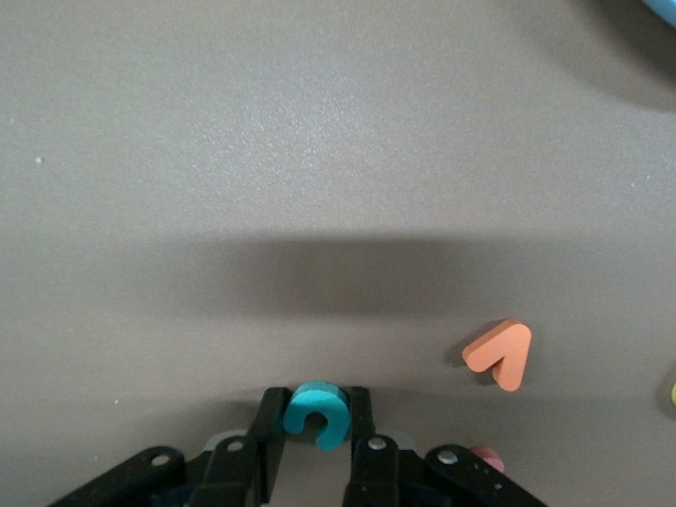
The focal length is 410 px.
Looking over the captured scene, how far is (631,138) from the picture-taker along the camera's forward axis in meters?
0.147

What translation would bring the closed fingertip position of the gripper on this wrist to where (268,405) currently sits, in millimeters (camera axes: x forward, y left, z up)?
(-19, 15, 10)

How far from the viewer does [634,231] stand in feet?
0.496

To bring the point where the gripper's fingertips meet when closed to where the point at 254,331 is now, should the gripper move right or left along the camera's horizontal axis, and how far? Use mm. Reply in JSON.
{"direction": "left", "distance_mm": 22}

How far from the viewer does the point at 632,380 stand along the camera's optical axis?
0.519 ft

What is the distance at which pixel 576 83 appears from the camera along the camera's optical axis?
14.5 centimetres

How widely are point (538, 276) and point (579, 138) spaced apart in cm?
5.2

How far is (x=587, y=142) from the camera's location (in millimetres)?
147

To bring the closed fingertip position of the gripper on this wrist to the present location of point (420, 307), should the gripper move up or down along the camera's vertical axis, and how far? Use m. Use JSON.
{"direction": "up", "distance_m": 0.044}

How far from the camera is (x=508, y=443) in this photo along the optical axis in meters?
0.160

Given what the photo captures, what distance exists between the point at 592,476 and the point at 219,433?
0.489ft

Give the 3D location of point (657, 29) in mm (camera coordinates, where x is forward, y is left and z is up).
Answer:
(143, -111, 80)

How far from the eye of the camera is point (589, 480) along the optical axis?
0.533ft

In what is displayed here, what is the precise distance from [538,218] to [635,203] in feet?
0.121

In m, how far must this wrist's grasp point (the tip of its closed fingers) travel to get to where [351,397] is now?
0.021

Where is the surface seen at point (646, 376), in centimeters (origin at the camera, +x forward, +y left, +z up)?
(15.8, -11.9, -4.6)

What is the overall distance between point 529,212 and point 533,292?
0.098ft

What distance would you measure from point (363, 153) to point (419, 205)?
2.7 centimetres

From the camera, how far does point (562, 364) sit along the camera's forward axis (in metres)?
0.157

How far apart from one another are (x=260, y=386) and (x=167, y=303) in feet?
0.153

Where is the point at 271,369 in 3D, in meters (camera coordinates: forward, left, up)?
(0.155, 0.026, -0.042)

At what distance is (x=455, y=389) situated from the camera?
0.157 m
